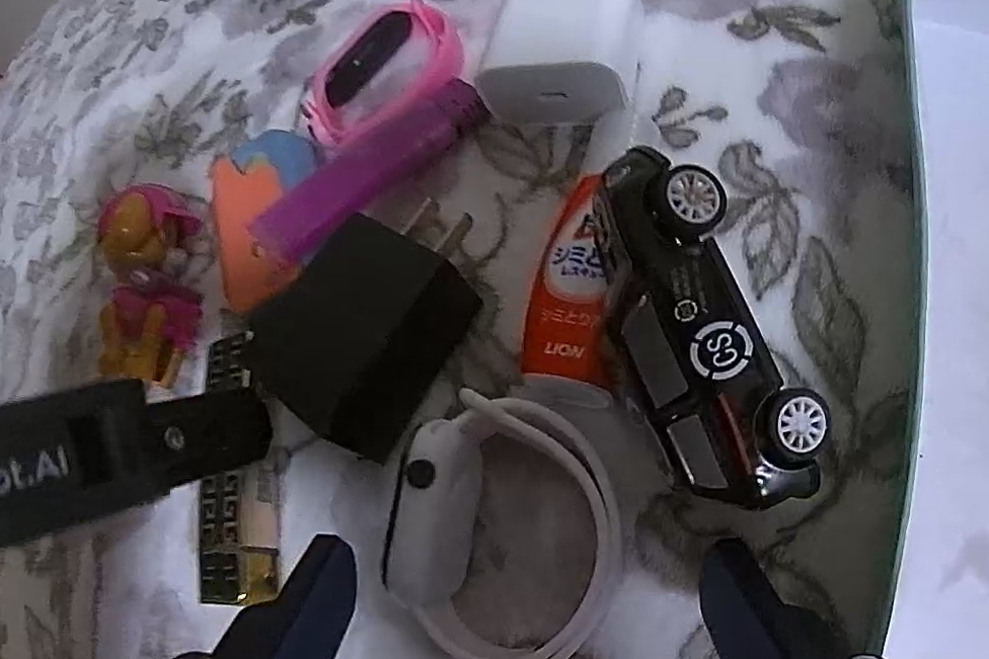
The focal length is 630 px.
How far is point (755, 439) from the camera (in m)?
0.102
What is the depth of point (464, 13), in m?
0.203
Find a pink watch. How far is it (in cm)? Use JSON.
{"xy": [406, 52], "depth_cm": 20.5}
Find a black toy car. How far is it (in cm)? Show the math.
Pixel: (739, 435)
Endpoints: (622, 368), (749, 309)
Size in the image = √((749 − 622)² + (368 − 309)²) = 140 px
True size ≈ 2.5 cm
Distance from the camera = focal length × true size ÷ size in the image = 630 × 2.5 ÷ 140 = 11.2 cm
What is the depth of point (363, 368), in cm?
13.8
